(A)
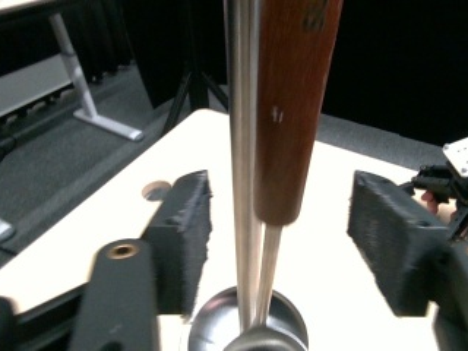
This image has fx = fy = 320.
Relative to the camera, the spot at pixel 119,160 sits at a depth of 1.61 m.
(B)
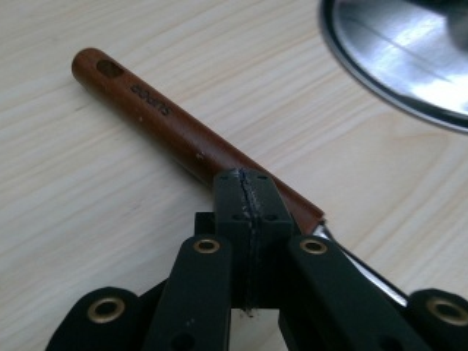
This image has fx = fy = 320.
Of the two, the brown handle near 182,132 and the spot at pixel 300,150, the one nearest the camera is the brown handle near 182,132.
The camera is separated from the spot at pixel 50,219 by 0.12 m.
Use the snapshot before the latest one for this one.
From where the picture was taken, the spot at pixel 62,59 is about 1.65 m away.
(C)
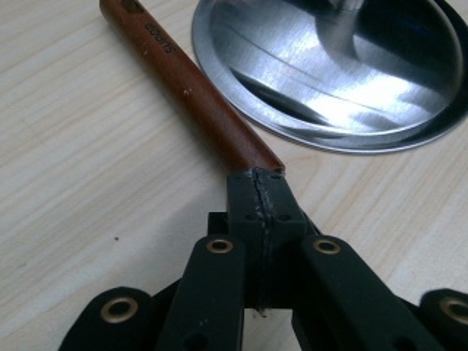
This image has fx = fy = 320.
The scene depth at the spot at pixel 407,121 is 0.14 m.
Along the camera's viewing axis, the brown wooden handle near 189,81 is 0.11 m out.
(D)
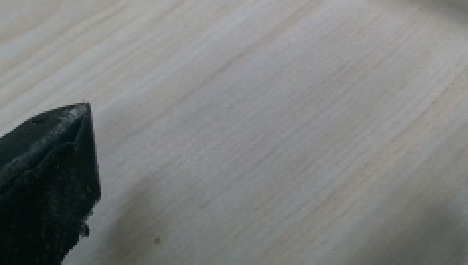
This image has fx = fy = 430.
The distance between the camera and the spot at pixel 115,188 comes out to 0.12 m.
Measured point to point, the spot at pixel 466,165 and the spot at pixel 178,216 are 0.08 m apart.
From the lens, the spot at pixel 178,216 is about 0.11 m away.
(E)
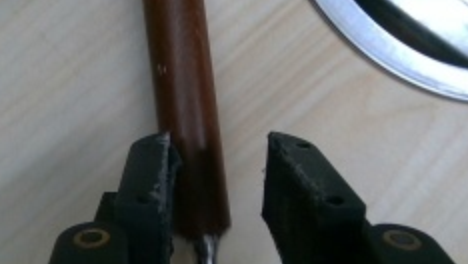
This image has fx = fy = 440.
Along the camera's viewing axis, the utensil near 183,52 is 0.12 m out.
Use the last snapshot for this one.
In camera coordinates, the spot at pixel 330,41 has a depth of 0.14 m.
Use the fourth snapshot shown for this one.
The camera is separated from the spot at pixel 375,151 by 0.11 m.
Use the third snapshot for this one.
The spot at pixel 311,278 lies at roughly 0.07 m from the camera.
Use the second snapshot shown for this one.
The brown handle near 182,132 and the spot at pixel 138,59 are 0.08 m apart.
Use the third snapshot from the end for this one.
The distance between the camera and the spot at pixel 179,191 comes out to 0.12 m.
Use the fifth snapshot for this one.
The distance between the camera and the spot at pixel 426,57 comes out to 0.15 m.
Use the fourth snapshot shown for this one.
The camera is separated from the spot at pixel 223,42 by 0.13 m.
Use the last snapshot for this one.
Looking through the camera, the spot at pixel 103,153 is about 0.13 m away.
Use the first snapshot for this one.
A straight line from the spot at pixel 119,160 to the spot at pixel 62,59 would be 0.60 m long.
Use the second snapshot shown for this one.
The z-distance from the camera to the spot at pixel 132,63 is 0.16 m.
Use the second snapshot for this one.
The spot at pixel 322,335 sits 0.06 m from the camera.
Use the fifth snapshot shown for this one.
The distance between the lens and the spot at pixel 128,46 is 0.13 m.
